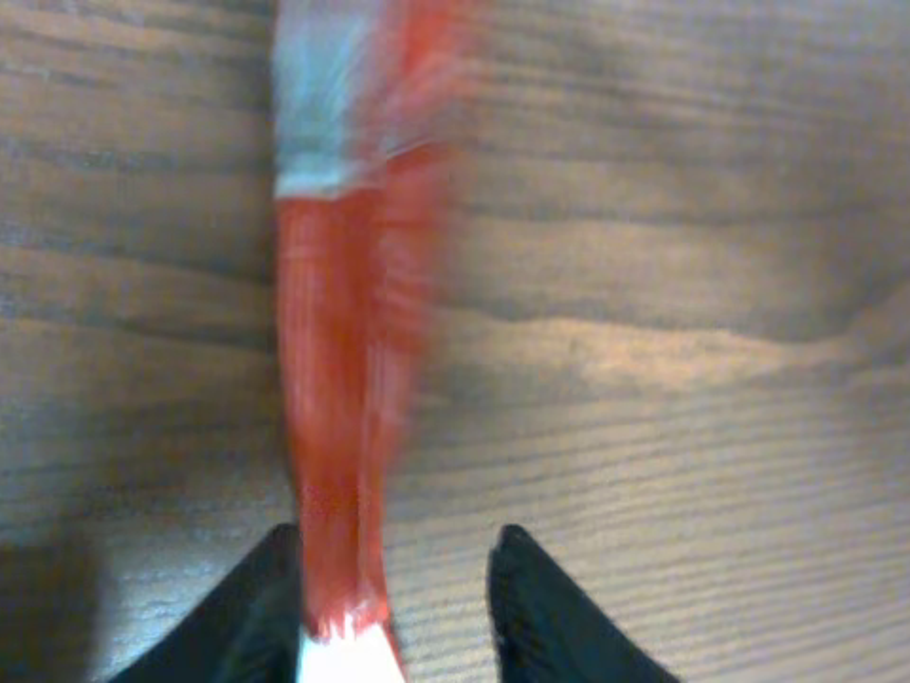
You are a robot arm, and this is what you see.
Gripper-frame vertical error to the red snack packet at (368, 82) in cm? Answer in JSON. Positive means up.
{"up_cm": 6.4}

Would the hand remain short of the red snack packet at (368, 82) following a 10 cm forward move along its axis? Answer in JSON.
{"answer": false}

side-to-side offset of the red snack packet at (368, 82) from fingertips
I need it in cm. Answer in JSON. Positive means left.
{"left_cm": 0.4}

